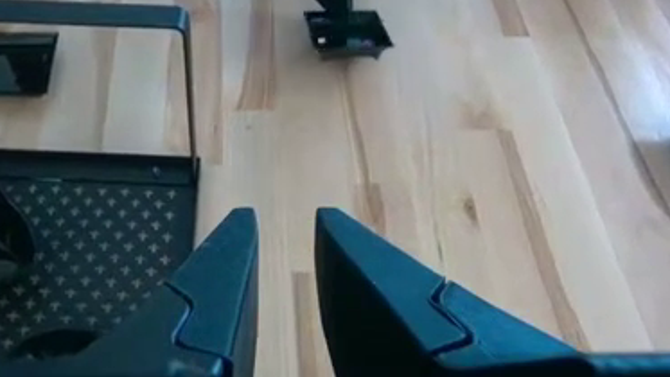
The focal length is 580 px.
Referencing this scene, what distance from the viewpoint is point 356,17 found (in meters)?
0.47

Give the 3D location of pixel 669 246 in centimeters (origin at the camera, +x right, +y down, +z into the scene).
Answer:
(22.3, 3.8, 43.7)

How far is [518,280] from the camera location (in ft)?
1.33

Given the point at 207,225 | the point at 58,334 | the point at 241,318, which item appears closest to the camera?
the point at 241,318

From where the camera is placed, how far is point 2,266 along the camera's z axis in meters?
0.34

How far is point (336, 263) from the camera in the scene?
0.308ft

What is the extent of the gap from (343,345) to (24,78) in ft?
1.35

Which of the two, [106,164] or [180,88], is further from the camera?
[180,88]

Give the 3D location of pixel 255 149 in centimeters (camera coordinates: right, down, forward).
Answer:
(-5.8, -2.8, 42.1)

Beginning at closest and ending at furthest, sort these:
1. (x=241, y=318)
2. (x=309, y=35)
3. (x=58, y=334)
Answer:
(x=241, y=318) → (x=58, y=334) → (x=309, y=35)

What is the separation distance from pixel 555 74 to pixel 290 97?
22.3 centimetres

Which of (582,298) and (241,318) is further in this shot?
(582,298)

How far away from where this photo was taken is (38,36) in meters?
0.43

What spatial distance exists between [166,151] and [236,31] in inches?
5.18

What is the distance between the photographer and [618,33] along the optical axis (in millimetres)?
542

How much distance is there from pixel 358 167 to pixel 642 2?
336 millimetres

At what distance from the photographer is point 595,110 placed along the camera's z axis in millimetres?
491

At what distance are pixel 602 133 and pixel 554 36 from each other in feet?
0.33

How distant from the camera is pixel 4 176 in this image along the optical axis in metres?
0.38

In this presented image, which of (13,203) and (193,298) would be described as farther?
(13,203)

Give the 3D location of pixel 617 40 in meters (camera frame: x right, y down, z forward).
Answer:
(0.240, -0.129, 0.536)

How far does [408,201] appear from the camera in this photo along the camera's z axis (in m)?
0.42

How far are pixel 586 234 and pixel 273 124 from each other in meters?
0.23
